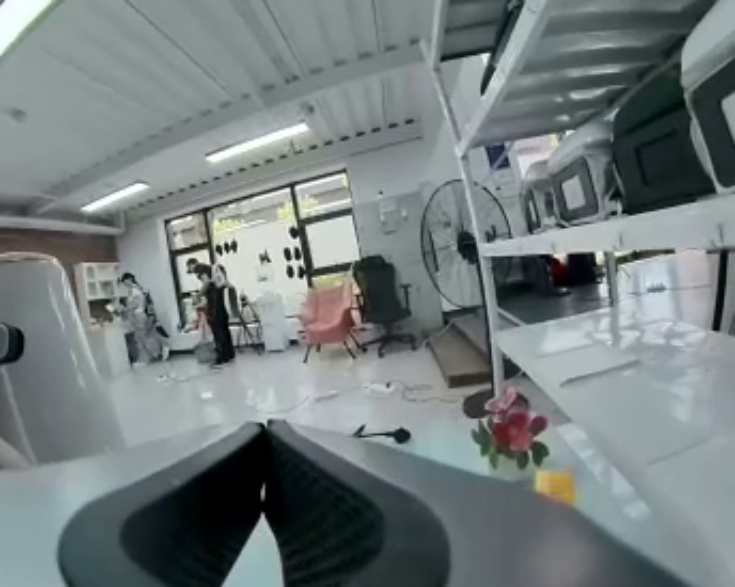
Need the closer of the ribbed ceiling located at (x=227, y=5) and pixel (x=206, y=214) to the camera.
The ribbed ceiling located at (x=227, y=5).
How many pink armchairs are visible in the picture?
There is one pink armchair visible.
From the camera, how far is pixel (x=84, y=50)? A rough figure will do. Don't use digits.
One hundred thirty-one centimetres.
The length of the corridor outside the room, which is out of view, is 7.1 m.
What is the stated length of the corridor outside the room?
The stated length of the corridor is 7.1 m.
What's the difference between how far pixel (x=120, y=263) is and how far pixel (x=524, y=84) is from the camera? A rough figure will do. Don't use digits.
Three hundred forty-two centimetres.
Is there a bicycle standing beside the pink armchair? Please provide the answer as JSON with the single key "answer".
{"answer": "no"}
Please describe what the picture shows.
The picture shows a bright indoor workspace seen from behind a dark gripper, with people near a window, chairs, a large round fan, a metal shelf holding equipment, and a small arrangement of pink and red flowers.
